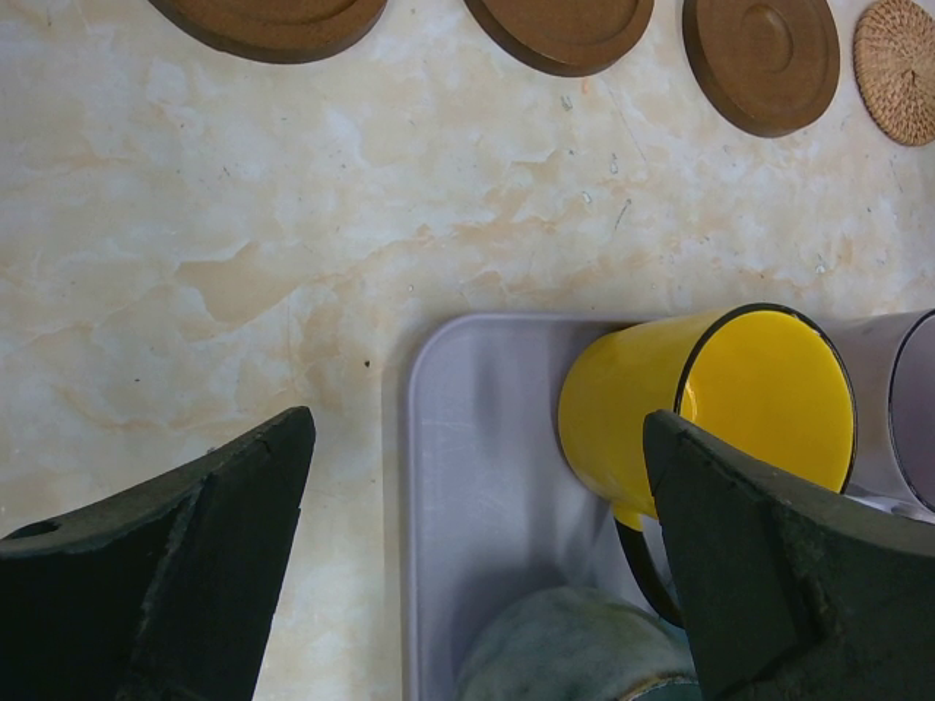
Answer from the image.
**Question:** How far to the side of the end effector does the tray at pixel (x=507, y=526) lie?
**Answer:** The TCP must translate sideways to align with the tray at pixel (x=507, y=526), by 1.3 cm to the right.

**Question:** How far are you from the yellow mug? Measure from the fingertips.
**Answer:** Straight-line range from the fingertips to the yellow mug: 15.2 cm.

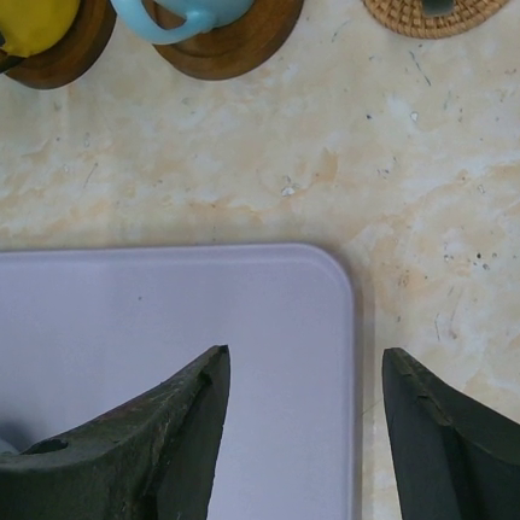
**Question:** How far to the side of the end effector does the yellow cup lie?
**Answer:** The TCP must translate sideways to align with the yellow cup, by 17.3 cm to the left.

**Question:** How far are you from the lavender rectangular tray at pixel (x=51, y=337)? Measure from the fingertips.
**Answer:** Straight-line range from the fingertips to the lavender rectangular tray: 24.9 cm.

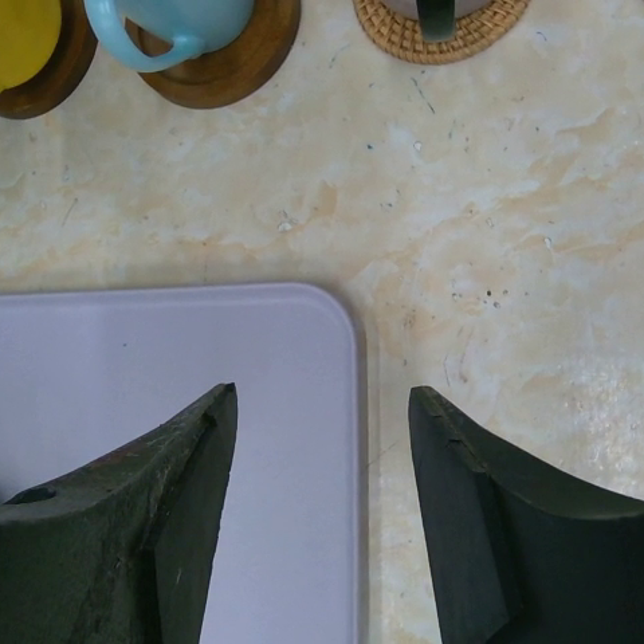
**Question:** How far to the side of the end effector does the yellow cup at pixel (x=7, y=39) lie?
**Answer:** The TCP must translate sideways to align with the yellow cup at pixel (x=7, y=39), by 17.4 cm to the left.

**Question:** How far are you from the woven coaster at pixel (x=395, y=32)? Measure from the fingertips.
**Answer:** Straight-line range from the fingertips to the woven coaster at pixel (x=395, y=32): 22.5 cm.

